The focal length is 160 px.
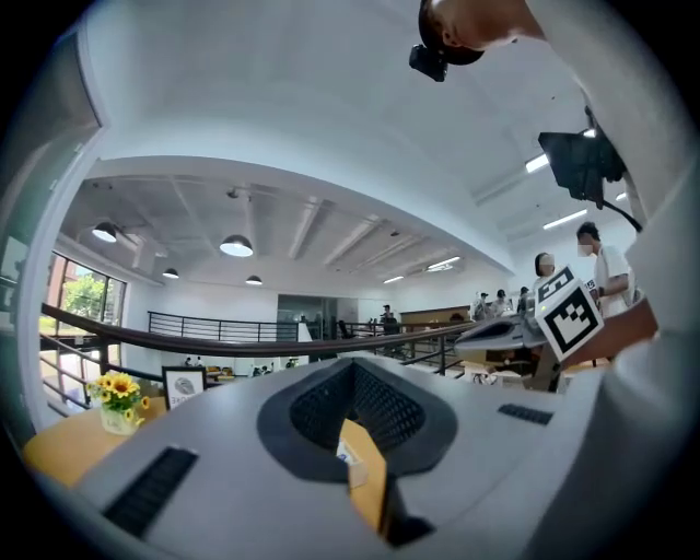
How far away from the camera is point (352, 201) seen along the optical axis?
50.77 inches

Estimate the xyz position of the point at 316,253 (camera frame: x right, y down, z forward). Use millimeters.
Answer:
(-1093, -834, 5316)

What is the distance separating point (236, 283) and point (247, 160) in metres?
4.77

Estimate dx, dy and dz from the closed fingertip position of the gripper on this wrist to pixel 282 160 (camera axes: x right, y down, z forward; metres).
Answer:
(-0.474, -0.876, 0.845)

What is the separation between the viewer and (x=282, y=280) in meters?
5.23

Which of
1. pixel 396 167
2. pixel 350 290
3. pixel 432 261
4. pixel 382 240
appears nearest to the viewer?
pixel 396 167

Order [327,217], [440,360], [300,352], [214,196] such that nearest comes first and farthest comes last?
1. [300,352]
2. [440,360]
3. [214,196]
4. [327,217]

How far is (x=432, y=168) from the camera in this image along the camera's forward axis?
205.2 cm

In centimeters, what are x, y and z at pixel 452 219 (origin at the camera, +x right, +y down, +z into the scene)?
(135.2, -78.5, 191.1)

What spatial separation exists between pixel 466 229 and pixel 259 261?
18.000ft

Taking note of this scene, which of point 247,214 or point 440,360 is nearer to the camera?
point 440,360

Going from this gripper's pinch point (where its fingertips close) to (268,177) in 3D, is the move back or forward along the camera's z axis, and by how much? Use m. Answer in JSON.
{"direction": "forward", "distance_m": 0.866}

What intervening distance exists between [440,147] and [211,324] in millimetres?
6780

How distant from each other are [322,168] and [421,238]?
12.043 ft

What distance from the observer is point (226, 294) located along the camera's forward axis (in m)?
4.36

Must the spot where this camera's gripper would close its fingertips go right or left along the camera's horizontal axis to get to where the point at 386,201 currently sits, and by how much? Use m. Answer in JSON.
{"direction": "right", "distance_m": 0.305}

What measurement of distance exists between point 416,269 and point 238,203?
17.265 feet

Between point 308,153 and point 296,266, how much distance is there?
4.73 m

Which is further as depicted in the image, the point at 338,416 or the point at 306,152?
the point at 306,152

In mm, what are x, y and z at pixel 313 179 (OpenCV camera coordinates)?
(-257, -695, 1046)

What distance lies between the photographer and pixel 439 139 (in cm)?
180.4

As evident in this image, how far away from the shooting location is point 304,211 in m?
3.36

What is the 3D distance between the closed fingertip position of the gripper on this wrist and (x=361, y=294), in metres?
6.33

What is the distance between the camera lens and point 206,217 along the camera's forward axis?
2.82 metres

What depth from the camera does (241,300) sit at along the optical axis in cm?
454.5

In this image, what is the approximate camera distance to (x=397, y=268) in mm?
5858
